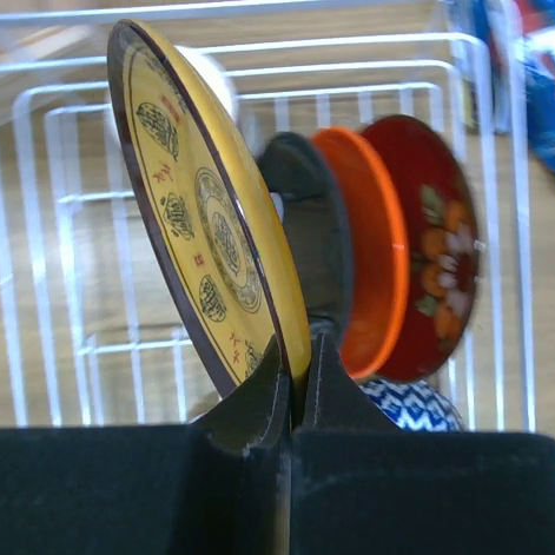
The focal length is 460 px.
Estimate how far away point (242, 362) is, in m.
0.197
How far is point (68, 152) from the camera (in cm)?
34.4
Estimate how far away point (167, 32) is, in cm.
34.0
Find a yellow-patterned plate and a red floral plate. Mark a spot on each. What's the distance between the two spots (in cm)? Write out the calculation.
Yellow-patterned plate: at (204, 199), depth: about 18.2 cm
Red floral plate: at (429, 179), depth: about 24.6 cm
Offset across the image: about 10.6 cm
Depth offset = 24.6 - 18.2 = 6.4 cm
Distance = sqrt(offset across the image^2 + depth offset^2) = sqrt(10.6^2 + 6.4^2) = 12.4 cm
